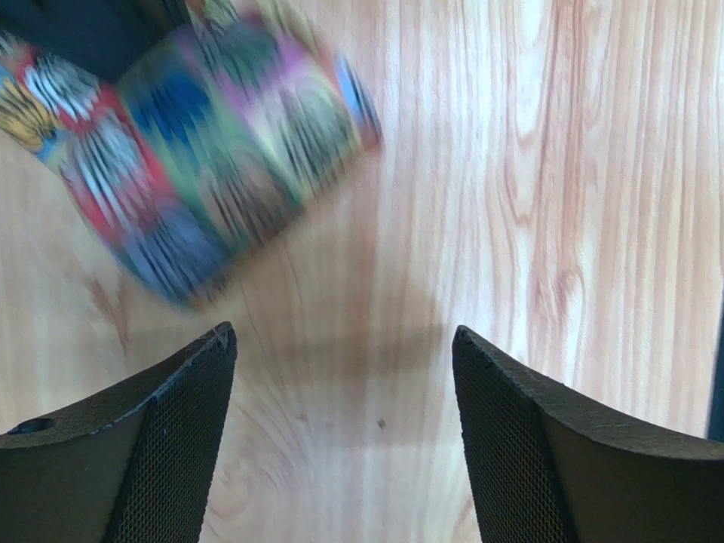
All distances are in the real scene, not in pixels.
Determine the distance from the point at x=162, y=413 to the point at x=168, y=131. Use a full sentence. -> Going straight from the point at x=162, y=413 to the point at x=168, y=131 covers 6.7 centimetres.
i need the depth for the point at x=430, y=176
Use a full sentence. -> The photo places the point at x=430, y=176 at a depth of 15.3 centimetres.
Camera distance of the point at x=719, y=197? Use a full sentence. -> The point at x=719, y=197 lies at roughly 16.6 centimetres from the camera.
